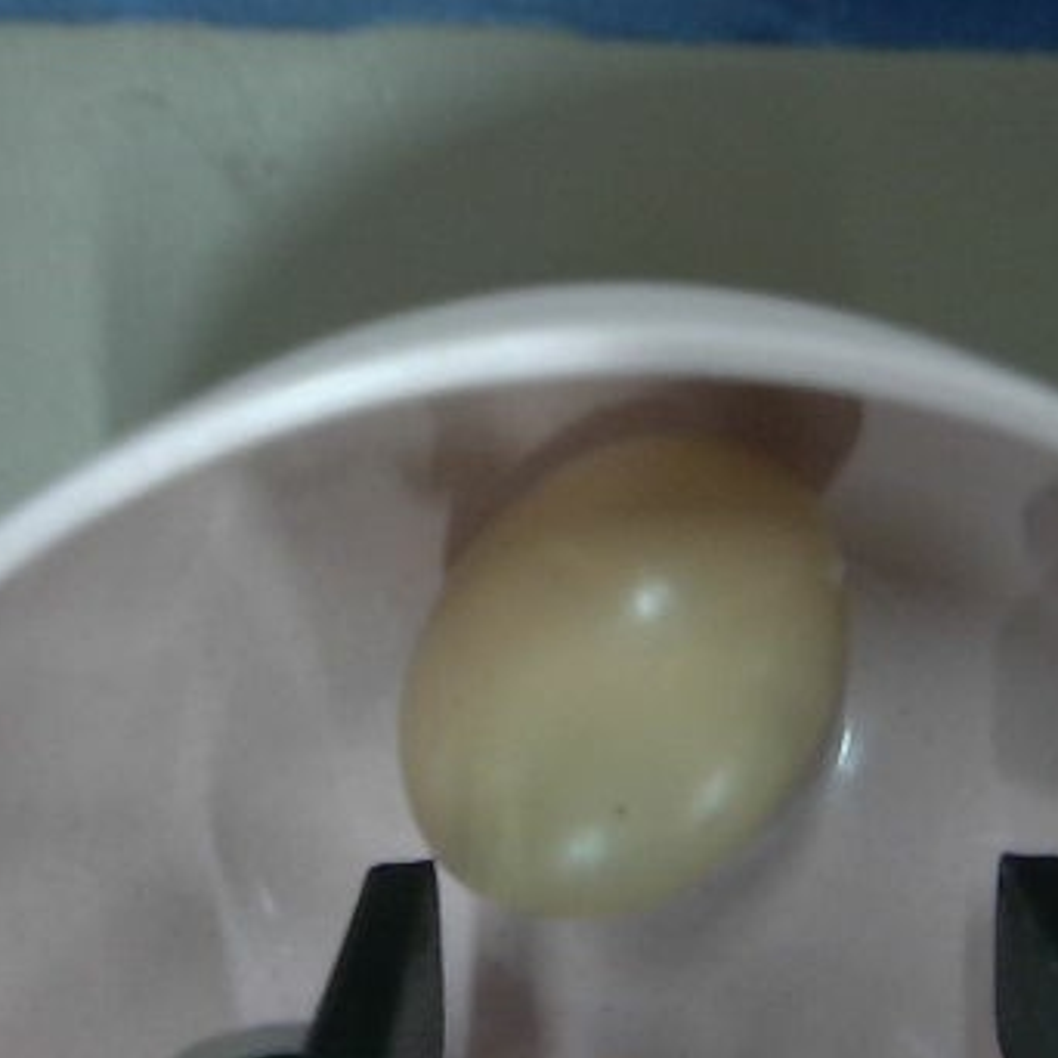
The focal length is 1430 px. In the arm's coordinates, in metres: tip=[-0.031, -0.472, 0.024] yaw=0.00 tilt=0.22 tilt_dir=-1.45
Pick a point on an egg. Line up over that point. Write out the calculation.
Egg: at (626, 679)
Going straight down, the gripper lands at: (689, 773)
Gap right in the picture: about -0.010 m
Gap up in the picture: about 0.038 m
Picture right, in the arm's axes = (cos(yaw), sin(yaw)) = (cos(0.00), sin(0.00)) = (1.000, 0.000)
Picture up, in the arm's axes = (-sin(yaw), cos(yaw)) = (0.000, 1.000)
Move = gap right * picture right + gap up * picture up = -0.010 * (1.000, 0.000) + 0.038 * (0.000, 1.000) = (-0.010, 0.038) m
Target = tip + move = (-0.031, -0.472) + (-0.010, 0.038) = (-0.041, -0.434) m
Distance to move = sqrt((-0.010)^2 + 0.038^2) = 0.039 m
Lined up before the move (within 0.02 m)? 0.039 >= 0.02, so no
